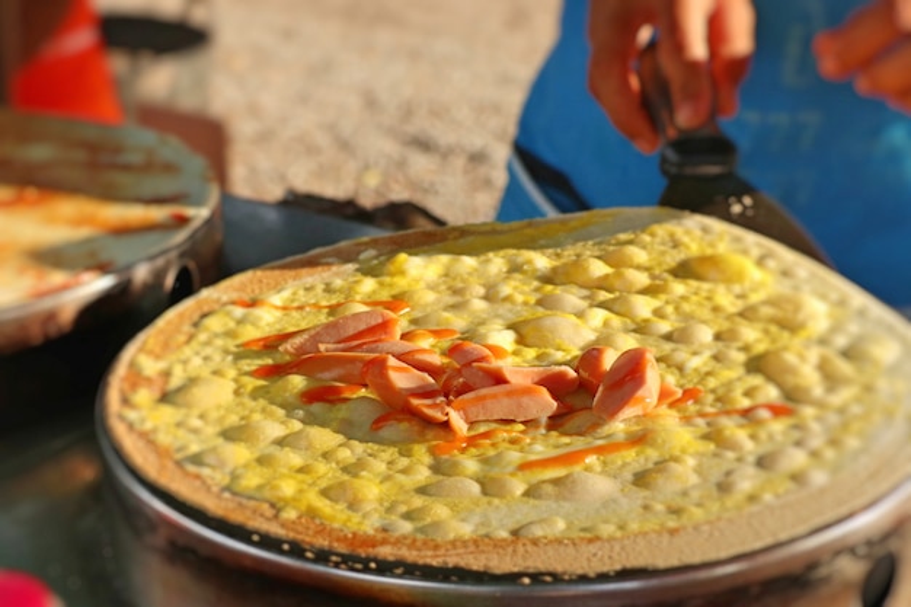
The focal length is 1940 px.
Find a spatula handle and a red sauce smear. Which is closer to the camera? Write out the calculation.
Spatula handle: pixel (680, 140), depth ≈ 117.8 cm
Red sauce smear: pixel (581, 454), depth ≈ 93.1 cm
Compare the depths: 93.1 < 117.8
Answer: red sauce smear
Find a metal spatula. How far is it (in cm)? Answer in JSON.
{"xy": [712, 171], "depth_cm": 117.7}
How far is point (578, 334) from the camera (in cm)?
102.4
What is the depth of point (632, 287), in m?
1.067
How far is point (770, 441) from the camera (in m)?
0.940
